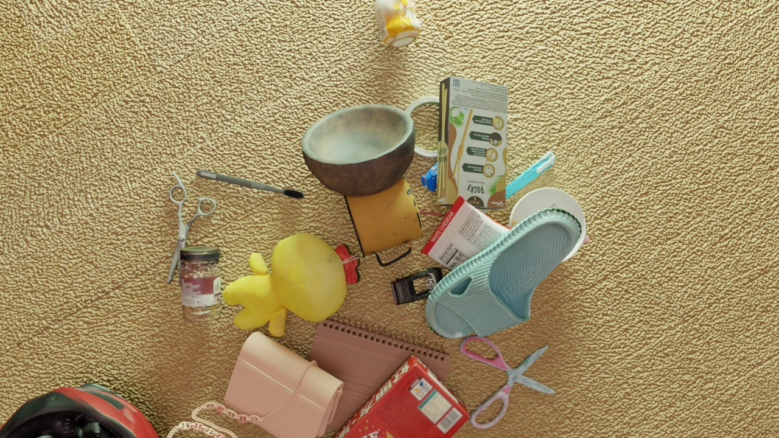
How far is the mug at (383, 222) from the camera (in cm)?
81.4
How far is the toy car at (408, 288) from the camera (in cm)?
83.8
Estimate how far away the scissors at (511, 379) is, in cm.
87.2
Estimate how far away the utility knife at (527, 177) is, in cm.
86.9
